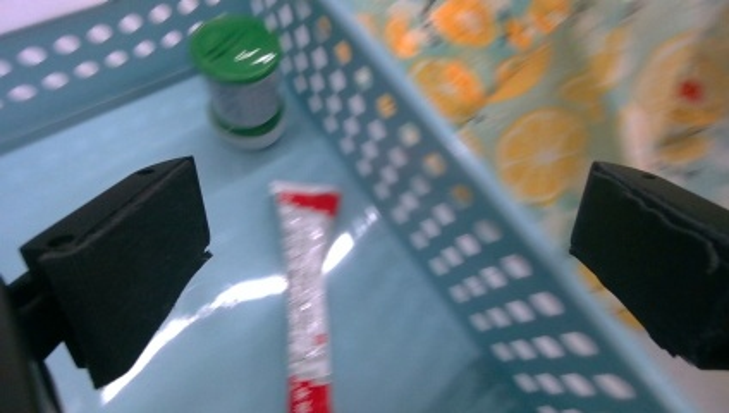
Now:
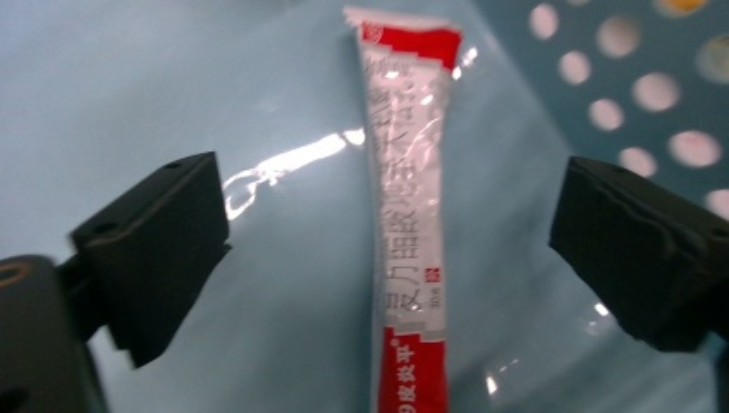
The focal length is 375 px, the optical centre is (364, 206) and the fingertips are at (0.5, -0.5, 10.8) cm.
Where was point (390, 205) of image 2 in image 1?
[293, 296]
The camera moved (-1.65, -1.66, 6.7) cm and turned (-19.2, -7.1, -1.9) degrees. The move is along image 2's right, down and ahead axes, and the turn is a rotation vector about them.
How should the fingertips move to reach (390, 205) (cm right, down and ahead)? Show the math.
In image 1: (293, 296)
Lens distortion: small
Without the rotation = (293, 296) rotated by (19.2, 7.1, 1.9) degrees = (341, 166)
Shift in x = 341 - 390 = -49 px
Pixels from centre = 341 - 364 = -23 px
Depth = (focal length × move right - pixels from centre × move ahead) / shift = (375 × (-1.65) - (-23) × 6.7) / (-49) = (-618.75 - (-154.1)) / (-49) = -464.65 / (-49) = 9.5 cm
Right of the camera = (x - centre x) × depth / focal length = (390 - 364) × 9.5 / 375 = 0.7 cm
Down from the camera = (y - centre y) × depth / focal length = (205 - 206) × 9.5 / 375 = 0.0 cm
Offset = (right, down, depth) - fingertips = (0.7, 0.0, 9.5) - (0.5, -0.5, 10.8) = (0.2, 0.5, -1.3) cm
Between the fingers? yes
